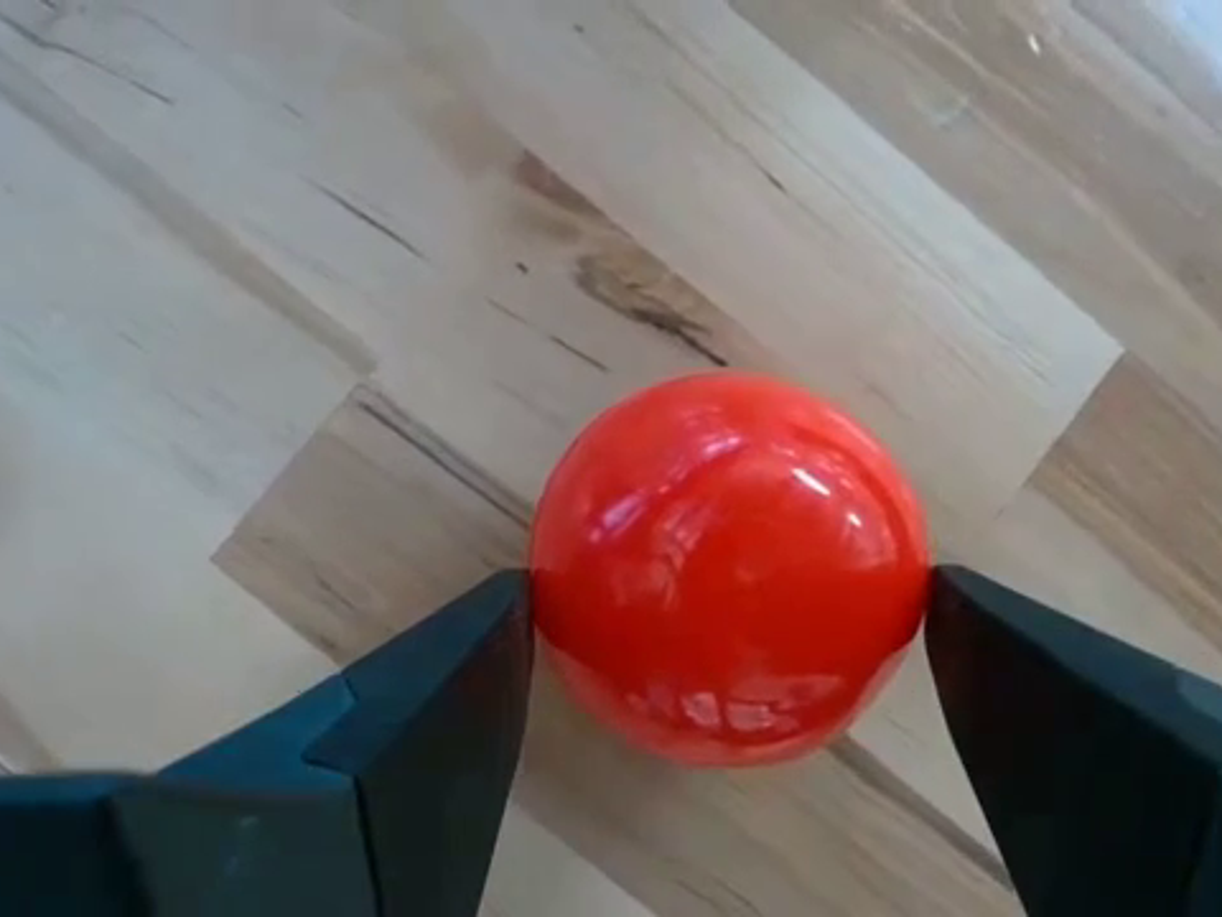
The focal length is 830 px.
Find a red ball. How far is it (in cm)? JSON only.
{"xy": [729, 564], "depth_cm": 10.0}
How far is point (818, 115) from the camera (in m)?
0.148
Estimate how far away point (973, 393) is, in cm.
14.8
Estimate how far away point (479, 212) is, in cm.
14.2
